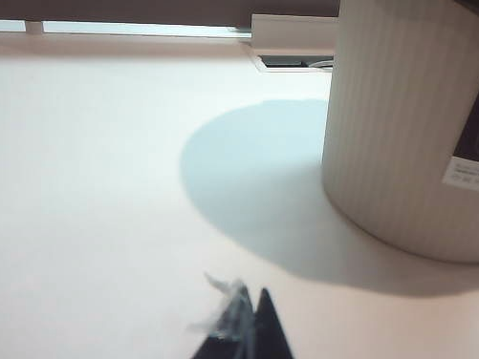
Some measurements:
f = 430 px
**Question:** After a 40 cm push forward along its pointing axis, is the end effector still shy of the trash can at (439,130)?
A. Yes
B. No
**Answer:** B.

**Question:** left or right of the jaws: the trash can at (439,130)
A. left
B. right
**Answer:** B.

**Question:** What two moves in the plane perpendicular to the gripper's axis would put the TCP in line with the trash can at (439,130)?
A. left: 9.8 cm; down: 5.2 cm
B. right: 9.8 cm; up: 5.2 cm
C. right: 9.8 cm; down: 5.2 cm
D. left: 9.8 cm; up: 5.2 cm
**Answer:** C.

